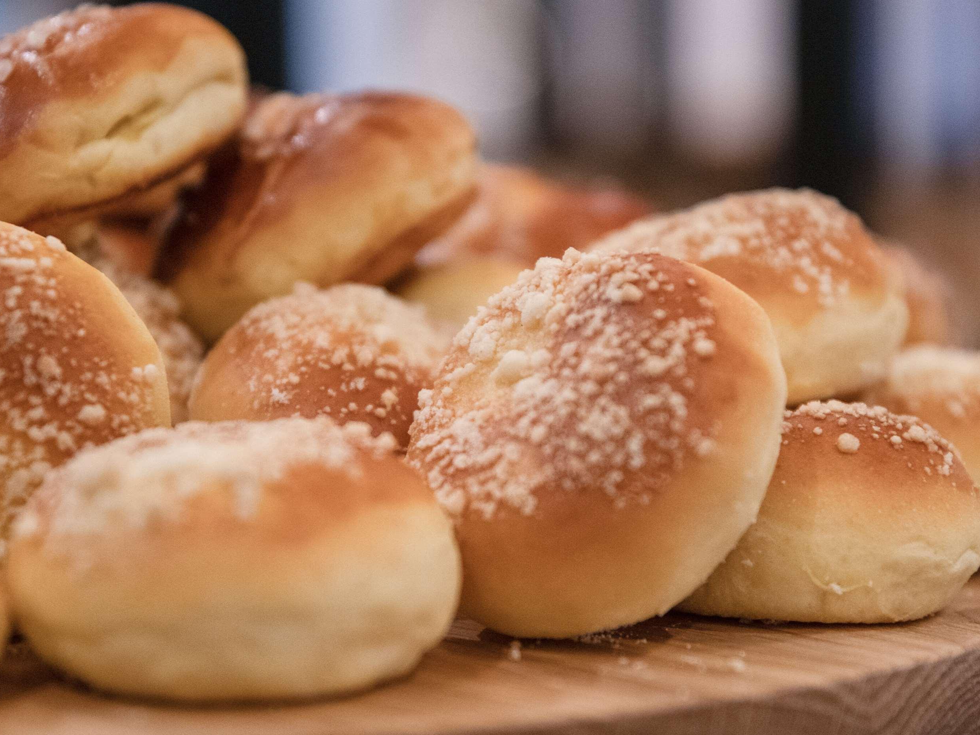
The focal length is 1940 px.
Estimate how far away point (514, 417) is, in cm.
44.8
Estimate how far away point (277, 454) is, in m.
0.412
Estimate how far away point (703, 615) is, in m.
0.472
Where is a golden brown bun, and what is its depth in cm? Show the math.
Location: (235, 563)
Edge pixels: (6, 570), (457, 557)
Span in pixels = √((457 − 6)² + (570 − 557)²) = 451 px
Real span ≈ 9.3 cm
Distance = focal length × real span ÷ span in pixels = 1940 × 9.3 ÷ 451 = 40.0 cm
